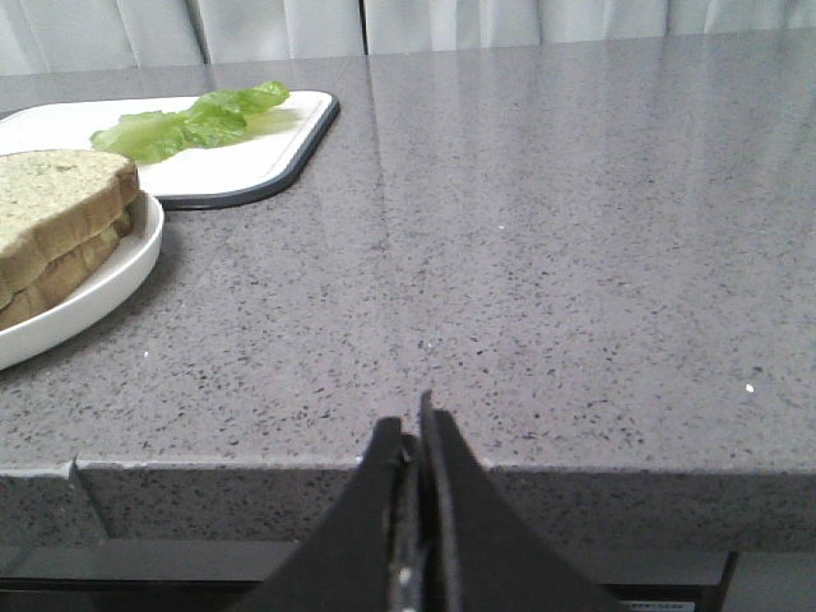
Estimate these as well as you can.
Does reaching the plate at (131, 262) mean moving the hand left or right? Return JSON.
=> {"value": "left"}
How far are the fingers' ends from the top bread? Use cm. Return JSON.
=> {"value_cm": 26.2}
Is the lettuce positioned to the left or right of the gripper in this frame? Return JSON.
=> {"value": "left"}
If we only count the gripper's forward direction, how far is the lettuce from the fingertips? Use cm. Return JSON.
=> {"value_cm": 35.3}
